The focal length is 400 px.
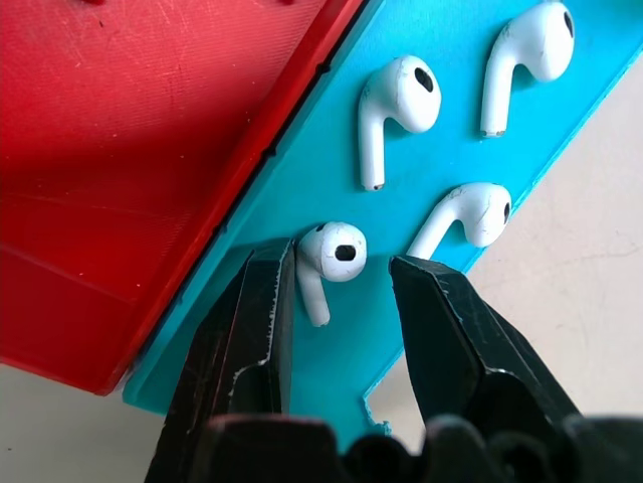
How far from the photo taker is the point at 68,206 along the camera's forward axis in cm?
9.0

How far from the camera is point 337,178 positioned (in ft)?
0.32

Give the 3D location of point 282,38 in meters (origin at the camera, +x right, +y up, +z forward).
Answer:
(-0.007, 0.044, 0.087)

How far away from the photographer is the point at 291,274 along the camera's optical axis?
0.10 meters

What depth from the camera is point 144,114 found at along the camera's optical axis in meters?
0.09

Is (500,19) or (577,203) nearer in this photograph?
(500,19)

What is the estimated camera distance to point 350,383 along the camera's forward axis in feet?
0.38

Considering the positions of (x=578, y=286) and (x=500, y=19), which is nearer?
(x=500, y=19)

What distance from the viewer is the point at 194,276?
0.07m

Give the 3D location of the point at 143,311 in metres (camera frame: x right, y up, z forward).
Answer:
(-0.034, -0.014, 0.078)

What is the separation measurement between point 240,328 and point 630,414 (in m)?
0.17

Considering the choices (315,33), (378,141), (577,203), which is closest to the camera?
(315,33)

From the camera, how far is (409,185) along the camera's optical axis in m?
0.10

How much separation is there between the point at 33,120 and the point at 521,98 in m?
0.12

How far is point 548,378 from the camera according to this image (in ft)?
0.20

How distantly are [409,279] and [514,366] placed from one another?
37 millimetres

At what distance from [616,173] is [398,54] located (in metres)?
0.08

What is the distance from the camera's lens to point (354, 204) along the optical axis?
10.1 centimetres

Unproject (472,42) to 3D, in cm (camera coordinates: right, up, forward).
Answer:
(3.8, 4.8, 9.5)

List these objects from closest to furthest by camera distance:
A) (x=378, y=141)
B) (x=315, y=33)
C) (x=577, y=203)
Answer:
(x=315, y=33) → (x=378, y=141) → (x=577, y=203)

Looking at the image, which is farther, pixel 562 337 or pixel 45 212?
pixel 562 337

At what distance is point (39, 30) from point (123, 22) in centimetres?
1.6

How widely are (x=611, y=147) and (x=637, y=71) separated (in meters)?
0.02
